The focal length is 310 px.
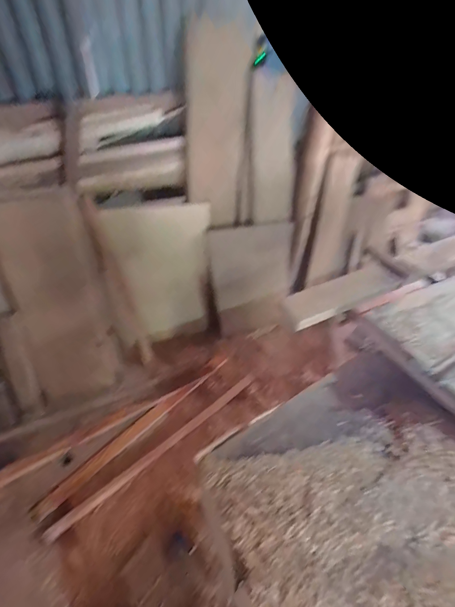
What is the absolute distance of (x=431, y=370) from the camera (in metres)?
0.877

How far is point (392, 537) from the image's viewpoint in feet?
2.508

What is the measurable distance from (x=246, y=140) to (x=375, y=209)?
3.763ft

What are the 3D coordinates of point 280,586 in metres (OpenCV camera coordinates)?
(0.131, 0.693, 0.753)

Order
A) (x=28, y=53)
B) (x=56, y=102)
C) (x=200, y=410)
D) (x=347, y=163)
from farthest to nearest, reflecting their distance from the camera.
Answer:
(x=347, y=163), (x=200, y=410), (x=56, y=102), (x=28, y=53)

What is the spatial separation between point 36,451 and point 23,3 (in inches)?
66.24

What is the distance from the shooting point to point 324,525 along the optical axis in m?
0.808

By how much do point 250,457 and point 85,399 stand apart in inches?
38.36

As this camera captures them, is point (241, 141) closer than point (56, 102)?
No

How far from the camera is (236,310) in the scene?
1.949 metres

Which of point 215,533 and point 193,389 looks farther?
point 193,389

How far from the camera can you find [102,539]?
1.217 meters

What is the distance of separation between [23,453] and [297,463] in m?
1.184

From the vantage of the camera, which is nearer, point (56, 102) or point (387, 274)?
point (56, 102)

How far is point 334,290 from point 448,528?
0.797m

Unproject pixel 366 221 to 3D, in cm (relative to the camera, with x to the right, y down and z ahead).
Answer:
(96.4, -56.8, 212.7)

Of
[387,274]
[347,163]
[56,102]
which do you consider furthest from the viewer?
[347,163]

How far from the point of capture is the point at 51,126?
1194 millimetres

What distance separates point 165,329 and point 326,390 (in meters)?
1.097

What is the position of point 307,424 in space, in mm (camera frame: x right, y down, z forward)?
(255, 387, 982)

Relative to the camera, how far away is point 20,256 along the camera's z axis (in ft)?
4.536

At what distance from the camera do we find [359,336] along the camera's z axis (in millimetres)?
1037

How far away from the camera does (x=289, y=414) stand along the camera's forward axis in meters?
1.016
